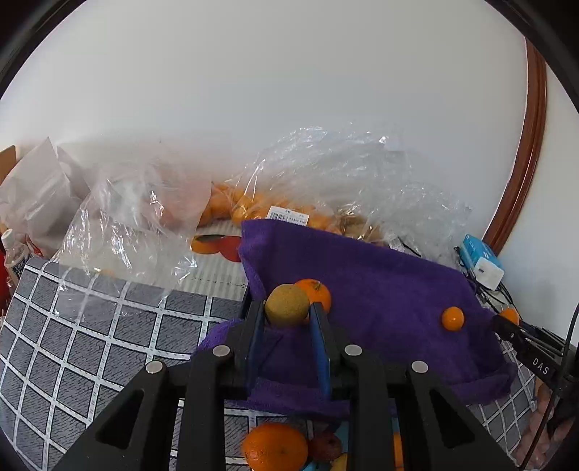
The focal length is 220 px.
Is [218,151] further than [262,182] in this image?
Yes

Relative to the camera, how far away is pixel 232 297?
8.37 inches

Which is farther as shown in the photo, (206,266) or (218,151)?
(218,151)

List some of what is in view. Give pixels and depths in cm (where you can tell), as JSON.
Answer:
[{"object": "small orange", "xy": [452, 318], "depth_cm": 21.2}, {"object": "grey checked cloth", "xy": [72, 344]}, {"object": "brownish-green round fruit", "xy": [287, 305], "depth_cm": 11.2}, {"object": "purple towel", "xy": [380, 290], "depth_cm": 26.2}]

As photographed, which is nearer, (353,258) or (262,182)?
(353,258)

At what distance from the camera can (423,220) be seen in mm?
355

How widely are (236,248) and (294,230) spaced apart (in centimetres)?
7.7

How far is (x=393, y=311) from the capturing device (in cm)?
23.5

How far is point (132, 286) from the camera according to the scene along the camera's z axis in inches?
6.82

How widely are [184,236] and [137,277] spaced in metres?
0.065

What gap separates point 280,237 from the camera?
265 millimetres

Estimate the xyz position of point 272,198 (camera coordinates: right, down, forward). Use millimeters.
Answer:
(-20, -77, 318)

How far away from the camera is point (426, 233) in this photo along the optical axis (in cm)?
36.8

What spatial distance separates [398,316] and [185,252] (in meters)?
0.236

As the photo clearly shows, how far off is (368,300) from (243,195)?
8.56 inches

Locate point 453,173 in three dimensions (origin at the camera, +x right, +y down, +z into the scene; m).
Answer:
(0.377, -0.177, 0.374)

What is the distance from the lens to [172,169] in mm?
274

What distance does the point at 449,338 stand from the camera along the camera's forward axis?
207 millimetres
